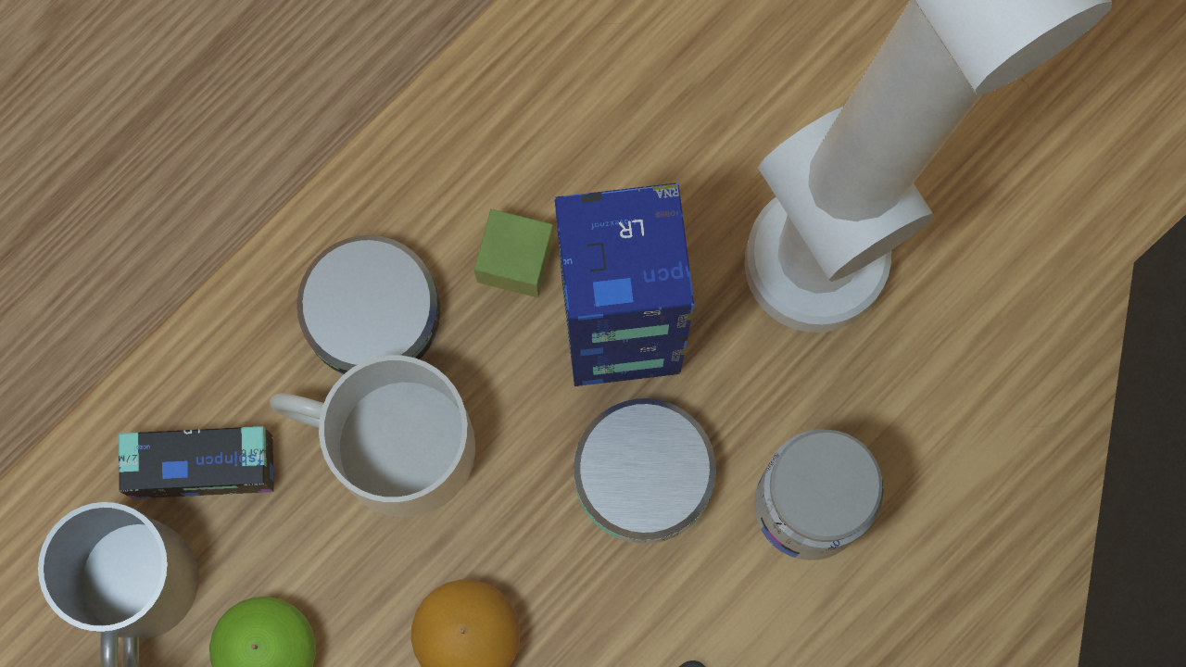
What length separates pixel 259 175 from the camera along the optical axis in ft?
7.289

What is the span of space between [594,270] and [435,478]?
256mm

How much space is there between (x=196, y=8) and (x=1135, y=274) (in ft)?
3.712

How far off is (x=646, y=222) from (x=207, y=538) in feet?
1.233

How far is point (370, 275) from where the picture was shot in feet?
4.594

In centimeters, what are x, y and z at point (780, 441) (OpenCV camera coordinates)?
(11.5, 6.6, 141.6)

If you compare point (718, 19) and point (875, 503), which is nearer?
point (875, 503)

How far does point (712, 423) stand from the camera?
1.418 m

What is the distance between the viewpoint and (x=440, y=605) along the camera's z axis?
1.346 meters

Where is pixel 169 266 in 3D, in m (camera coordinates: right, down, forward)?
(-0.404, -0.064, 2.206)

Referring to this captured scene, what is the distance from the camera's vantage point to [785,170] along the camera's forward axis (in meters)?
1.232

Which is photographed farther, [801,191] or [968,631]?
[968,631]

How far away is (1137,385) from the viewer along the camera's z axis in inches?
53.51

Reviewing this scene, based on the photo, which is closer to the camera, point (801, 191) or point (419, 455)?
point (801, 191)

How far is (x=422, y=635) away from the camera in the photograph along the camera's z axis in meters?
1.346

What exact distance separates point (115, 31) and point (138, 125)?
9.7cm

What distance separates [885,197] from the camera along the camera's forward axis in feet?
3.867
